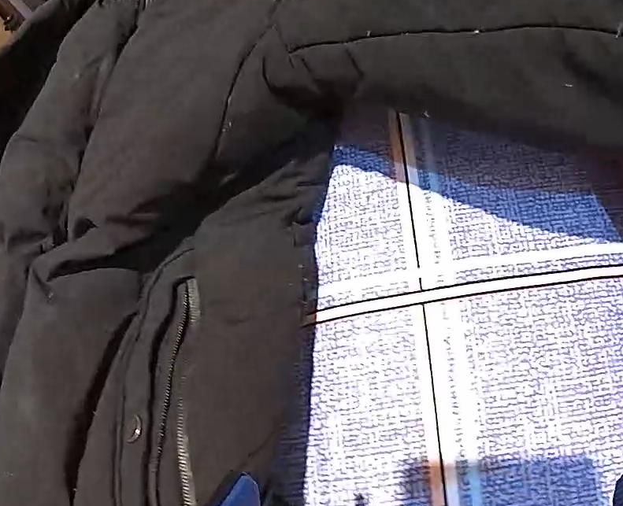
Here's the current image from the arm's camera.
Query: Work out whether the point at column 587, row 52 or the point at column 534, row 374 is the more distant one.
Result: The point at column 534, row 374.
Query: The point at column 495, row 440 closer than the point at column 48, row 271? Answer yes or no.
Result: Yes.
Query: From the camera, how far is the point at column 413, row 301, in inches? No need to be exact.
Result: 9 in.
Query: which one is more distant the point at column 530, row 268 or the point at column 602, row 407
Result: The point at column 530, row 268.
